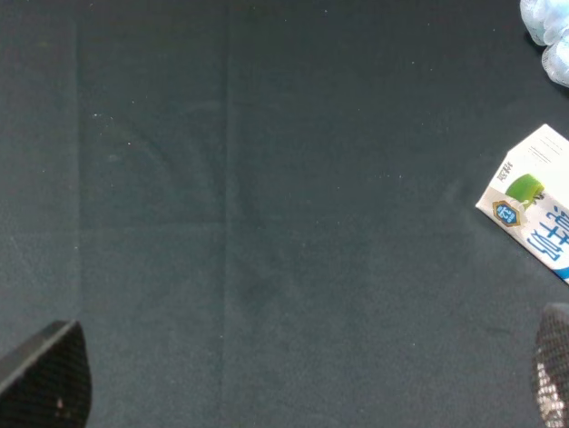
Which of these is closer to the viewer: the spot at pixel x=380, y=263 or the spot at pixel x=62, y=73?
spot at pixel x=380, y=263
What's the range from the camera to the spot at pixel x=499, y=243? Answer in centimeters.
38.6
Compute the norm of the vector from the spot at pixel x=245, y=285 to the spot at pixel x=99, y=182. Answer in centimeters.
13.7
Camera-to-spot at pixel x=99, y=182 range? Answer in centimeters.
40.6
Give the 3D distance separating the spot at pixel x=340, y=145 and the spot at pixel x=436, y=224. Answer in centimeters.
9.5
